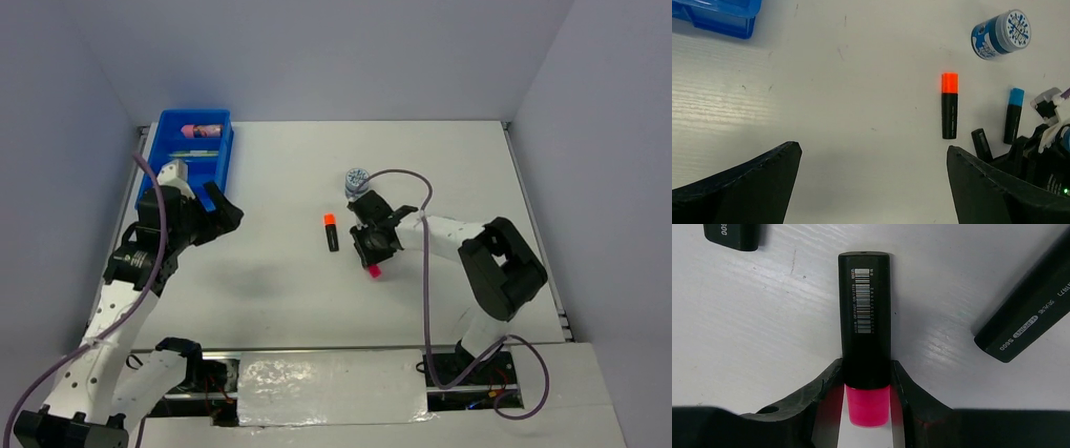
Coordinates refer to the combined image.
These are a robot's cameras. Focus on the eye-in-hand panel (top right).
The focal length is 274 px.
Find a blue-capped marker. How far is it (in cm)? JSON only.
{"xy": [1014, 115], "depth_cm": 49.5}
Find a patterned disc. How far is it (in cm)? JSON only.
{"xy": [1000, 33], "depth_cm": 41.9}
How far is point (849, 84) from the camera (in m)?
0.366
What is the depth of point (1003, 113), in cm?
50.2
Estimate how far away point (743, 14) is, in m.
0.235
